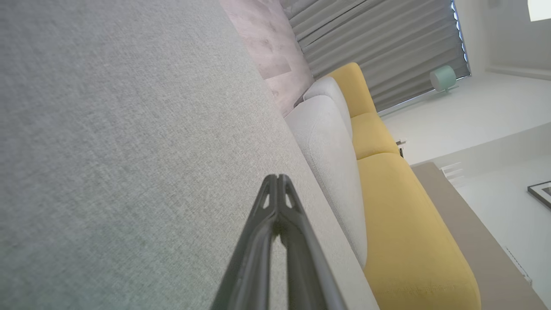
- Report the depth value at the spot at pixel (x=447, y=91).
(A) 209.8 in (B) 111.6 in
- (B) 111.6 in
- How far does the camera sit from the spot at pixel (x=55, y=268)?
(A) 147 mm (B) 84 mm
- (B) 84 mm
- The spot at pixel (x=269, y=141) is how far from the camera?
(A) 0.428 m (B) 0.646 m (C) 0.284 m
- (C) 0.284 m
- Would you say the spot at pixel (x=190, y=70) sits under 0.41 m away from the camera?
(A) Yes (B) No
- (A) Yes
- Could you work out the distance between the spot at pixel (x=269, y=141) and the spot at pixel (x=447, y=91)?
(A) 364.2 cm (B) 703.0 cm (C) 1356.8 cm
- (A) 364.2 cm
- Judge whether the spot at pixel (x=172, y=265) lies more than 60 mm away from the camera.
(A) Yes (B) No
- (A) Yes
